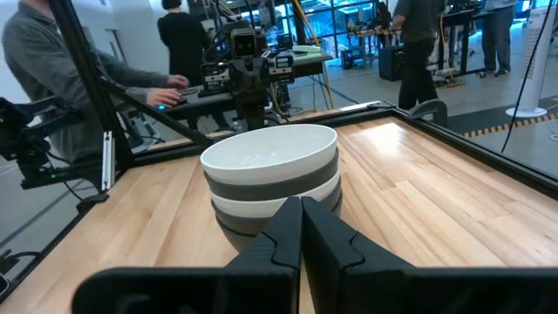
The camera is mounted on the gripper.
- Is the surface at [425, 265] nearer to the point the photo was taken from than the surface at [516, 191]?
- yes
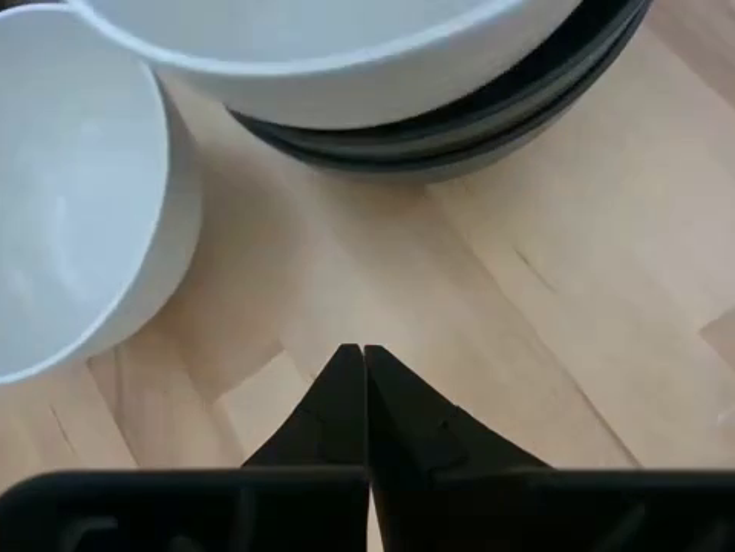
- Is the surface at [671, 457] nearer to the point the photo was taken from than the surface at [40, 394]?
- yes
